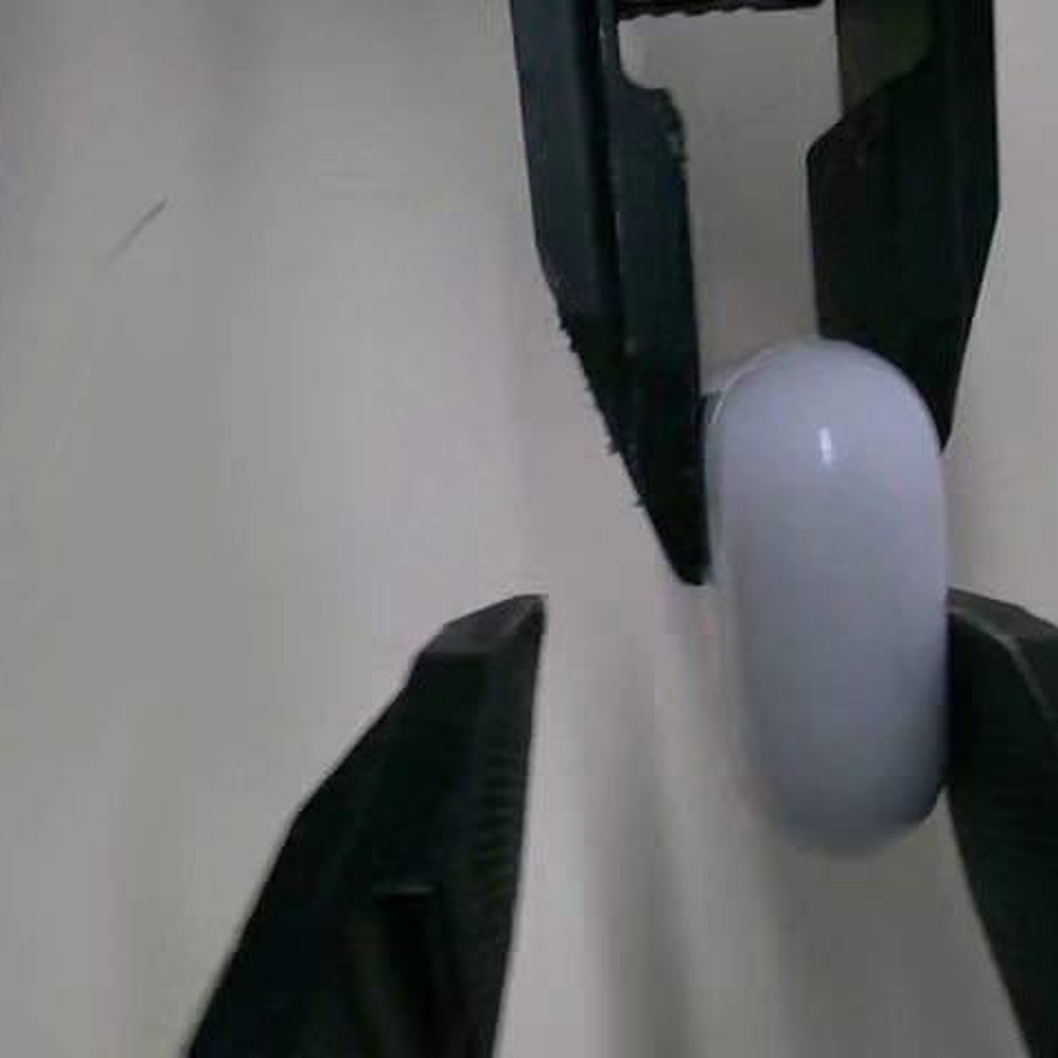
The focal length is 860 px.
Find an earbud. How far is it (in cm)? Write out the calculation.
Location: (818, 435)
Opposite edges: (815, 340), (847, 850)
Size in the image = √((847 - 815)² + (850 - 340)²) = 511 px
Actual size ≈ 5.0 cm
Depth = focal length × actual size / size in the image = 860 × 5.0 / 511 = 8.4 cm
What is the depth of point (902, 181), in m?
0.088
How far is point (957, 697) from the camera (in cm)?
8.5
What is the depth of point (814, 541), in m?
0.076
